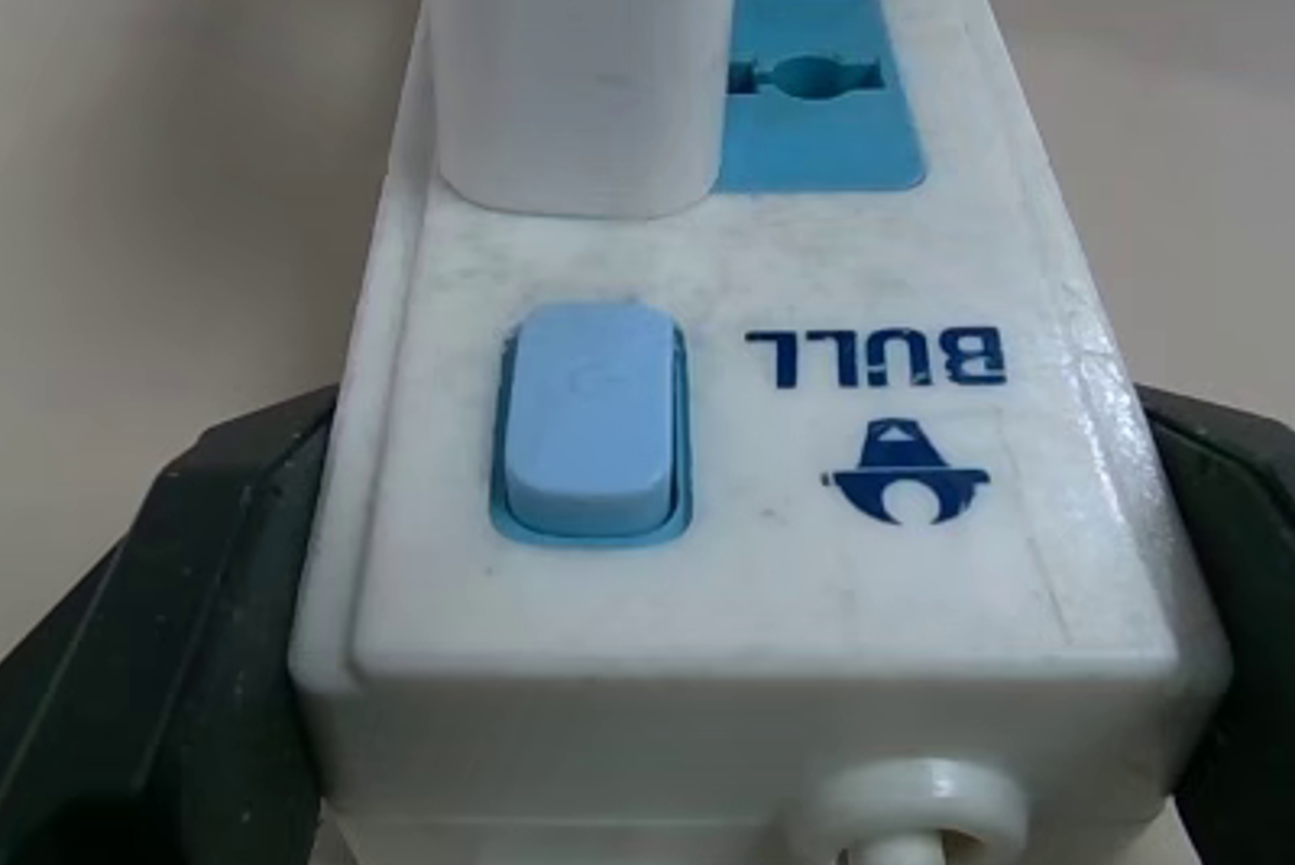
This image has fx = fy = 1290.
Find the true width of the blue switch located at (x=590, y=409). About 0.4 in across.
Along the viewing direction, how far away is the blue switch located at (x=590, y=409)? About 3.3 in from the camera.
